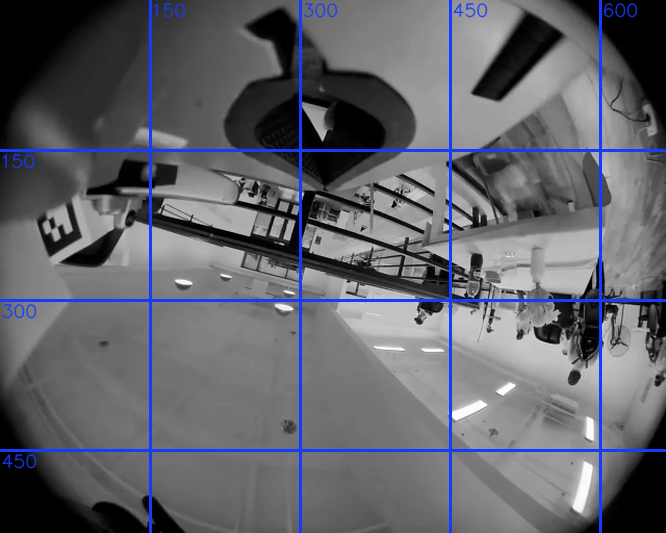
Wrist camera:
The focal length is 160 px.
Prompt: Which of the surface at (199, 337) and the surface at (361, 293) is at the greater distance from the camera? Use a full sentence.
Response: Of the surface at (199, 337) and the surface at (361, 293), the more remote from the camera is the surface at (361, 293).

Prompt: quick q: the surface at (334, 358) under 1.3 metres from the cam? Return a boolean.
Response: False

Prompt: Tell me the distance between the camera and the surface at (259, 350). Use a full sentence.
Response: The surface at (259, 350) lies at roughly 3.31 metres from the camera.

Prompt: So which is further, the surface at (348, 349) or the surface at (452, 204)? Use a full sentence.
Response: Of the two, the surface at (348, 349) and the surface at (452, 204), the farther is the surface at (348, 349).

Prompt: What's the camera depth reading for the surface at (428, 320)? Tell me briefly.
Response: The depth of the surface at (428, 320) is 5.45 metres.

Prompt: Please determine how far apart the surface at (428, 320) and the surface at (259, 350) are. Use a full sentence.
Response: The Euclidean distance from the surface at (428, 320) to the surface at (259, 350) measures 5.95 metres.

